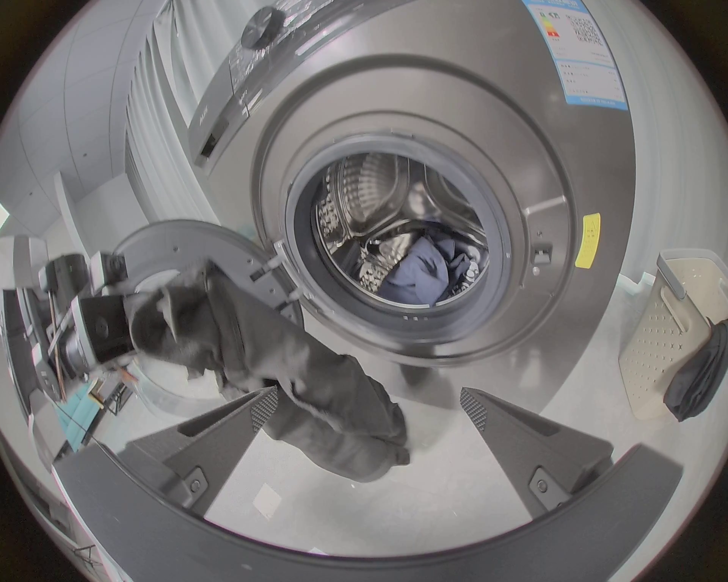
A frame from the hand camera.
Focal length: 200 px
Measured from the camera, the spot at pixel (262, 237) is 34.3 cm away.
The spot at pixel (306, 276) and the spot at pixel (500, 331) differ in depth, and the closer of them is the spot at pixel (500, 331).
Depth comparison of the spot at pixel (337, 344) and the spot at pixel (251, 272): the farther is the spot at pixel (337, 344).
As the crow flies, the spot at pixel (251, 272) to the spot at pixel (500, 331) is 40.7 cm.
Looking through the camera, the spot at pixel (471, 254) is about 49.4 cm away.
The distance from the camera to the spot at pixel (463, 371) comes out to 32.4 cm.
